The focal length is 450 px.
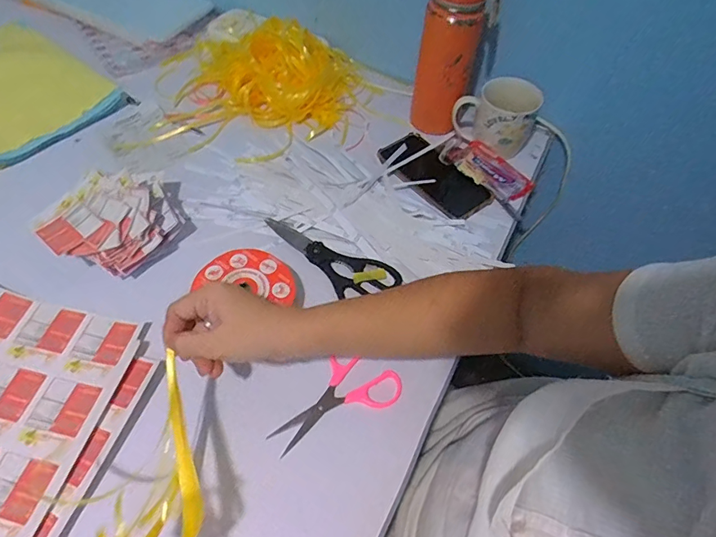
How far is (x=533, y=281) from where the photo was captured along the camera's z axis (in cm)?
36.8

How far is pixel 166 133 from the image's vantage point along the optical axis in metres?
0.68

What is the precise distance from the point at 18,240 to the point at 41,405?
0.22 metres

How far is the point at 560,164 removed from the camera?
29.48 inches

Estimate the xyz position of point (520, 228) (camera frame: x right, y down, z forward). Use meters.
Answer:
(0.321, -0.078, 0.893)

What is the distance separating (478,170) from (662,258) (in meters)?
0.44

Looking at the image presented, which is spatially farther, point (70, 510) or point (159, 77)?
point (159, 77)

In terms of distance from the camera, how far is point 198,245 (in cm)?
57.9

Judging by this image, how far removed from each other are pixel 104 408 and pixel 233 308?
0.621ft

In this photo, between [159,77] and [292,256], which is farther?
[159,77]

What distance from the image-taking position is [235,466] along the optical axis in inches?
17.04

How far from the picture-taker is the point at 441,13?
0.56 meters

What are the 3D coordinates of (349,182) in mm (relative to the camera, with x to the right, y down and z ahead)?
(-11, -116, 614)

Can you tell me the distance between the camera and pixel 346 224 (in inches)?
22.90

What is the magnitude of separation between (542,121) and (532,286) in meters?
0.44

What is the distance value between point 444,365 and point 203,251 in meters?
0.33

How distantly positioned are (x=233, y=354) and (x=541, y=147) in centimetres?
55.6

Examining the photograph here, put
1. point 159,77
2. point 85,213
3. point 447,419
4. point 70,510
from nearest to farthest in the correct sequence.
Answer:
1. point 70,510
2. point 85,213
3. point 447,419
4. point 159,77

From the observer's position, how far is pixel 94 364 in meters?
0.48

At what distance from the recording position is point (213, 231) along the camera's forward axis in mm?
587

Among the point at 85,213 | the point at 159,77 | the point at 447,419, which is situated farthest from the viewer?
the point at 159,77

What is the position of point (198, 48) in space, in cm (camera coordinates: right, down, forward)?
(-27.6, -38.1, 78.5)
